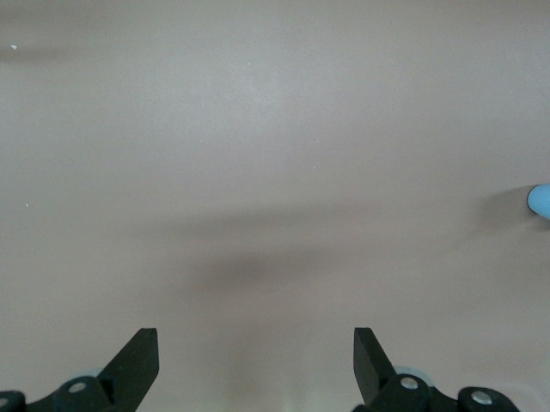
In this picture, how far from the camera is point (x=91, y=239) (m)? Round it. About 0.58 metres
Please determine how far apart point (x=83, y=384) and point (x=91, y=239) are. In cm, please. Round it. About 54 centimetres
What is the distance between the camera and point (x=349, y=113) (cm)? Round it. About 56 centimetres
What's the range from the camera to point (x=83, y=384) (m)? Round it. About 0.11 metres
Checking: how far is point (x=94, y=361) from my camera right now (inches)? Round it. About 25 inches
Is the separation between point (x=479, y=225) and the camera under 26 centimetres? No
